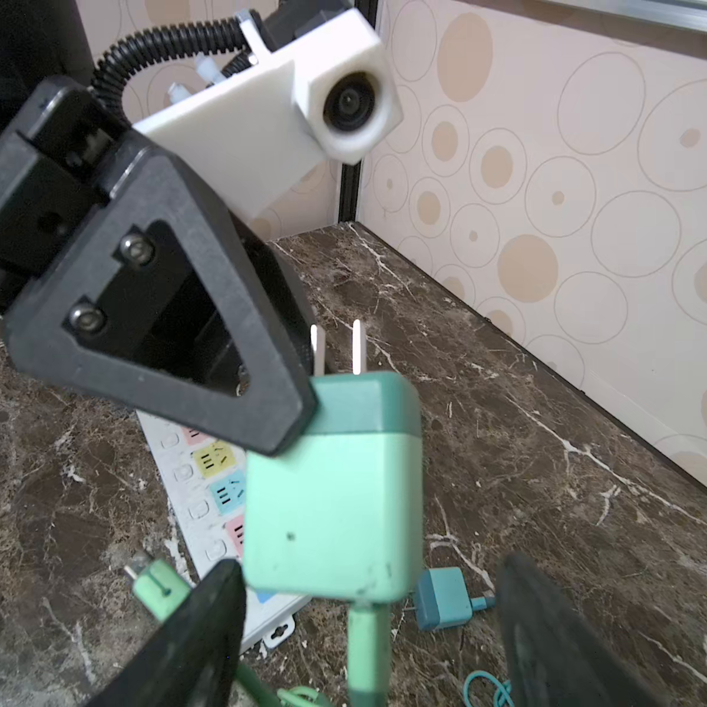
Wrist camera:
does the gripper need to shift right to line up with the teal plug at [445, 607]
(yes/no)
Yes
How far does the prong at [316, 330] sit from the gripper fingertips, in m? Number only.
0.07
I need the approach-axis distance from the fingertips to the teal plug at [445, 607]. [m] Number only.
0.15
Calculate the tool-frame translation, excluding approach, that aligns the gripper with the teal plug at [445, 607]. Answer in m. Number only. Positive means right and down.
0.06, 0.25
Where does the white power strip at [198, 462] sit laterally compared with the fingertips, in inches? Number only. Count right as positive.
-7
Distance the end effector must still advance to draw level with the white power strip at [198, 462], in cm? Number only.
25
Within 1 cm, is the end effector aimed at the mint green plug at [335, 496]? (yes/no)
No
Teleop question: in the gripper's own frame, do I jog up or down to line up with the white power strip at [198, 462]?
down
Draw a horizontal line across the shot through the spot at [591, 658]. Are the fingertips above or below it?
Above
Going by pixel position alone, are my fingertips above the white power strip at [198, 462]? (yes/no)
No
